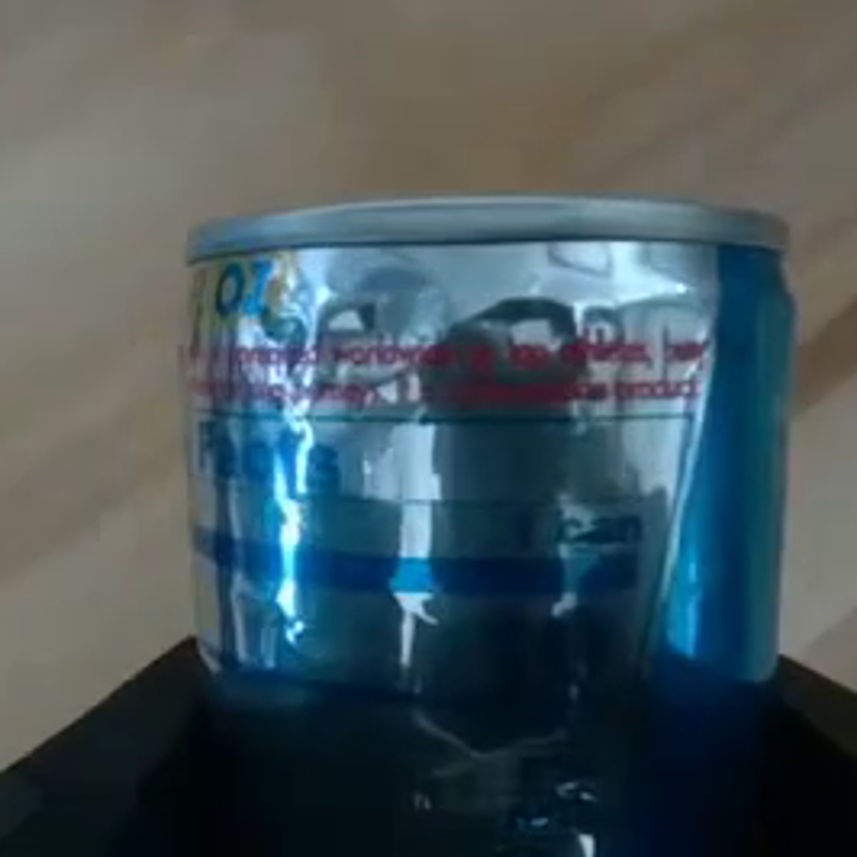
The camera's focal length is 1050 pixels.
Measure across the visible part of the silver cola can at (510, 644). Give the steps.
Physical span: about 4.6 cm
Edges: (201, 644), (774, 644)
Span in the image = 774 - 201 = 573 px
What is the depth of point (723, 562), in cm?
7.5
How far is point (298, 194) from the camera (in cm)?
23.7
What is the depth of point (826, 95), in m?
0.259
